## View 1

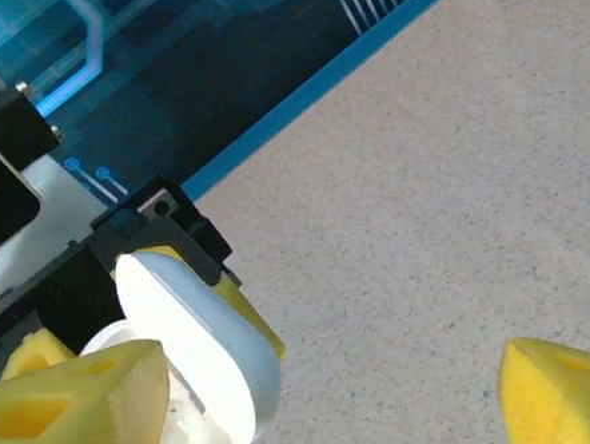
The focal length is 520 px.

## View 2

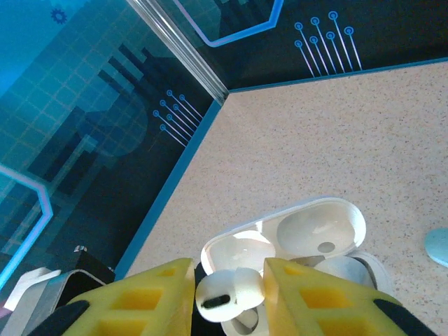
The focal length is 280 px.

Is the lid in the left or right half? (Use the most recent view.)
right

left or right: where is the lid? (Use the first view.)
left

